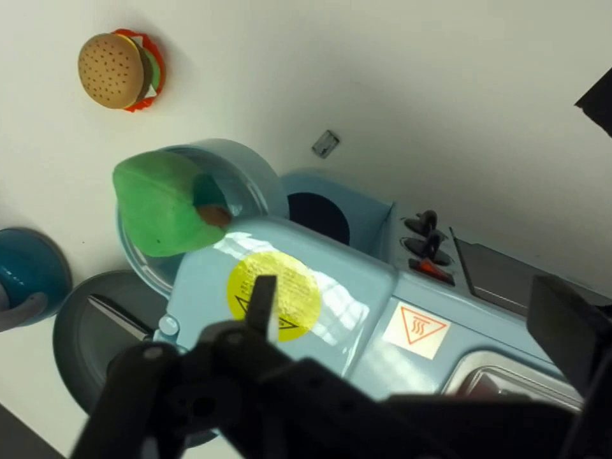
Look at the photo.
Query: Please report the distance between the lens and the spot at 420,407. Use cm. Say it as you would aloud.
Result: nine centimetres
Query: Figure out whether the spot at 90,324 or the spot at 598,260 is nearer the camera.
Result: the spot at 598,260
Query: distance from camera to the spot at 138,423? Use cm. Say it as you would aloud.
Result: nine centimetres
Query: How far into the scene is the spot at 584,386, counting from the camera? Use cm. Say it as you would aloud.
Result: thirteen centimetres
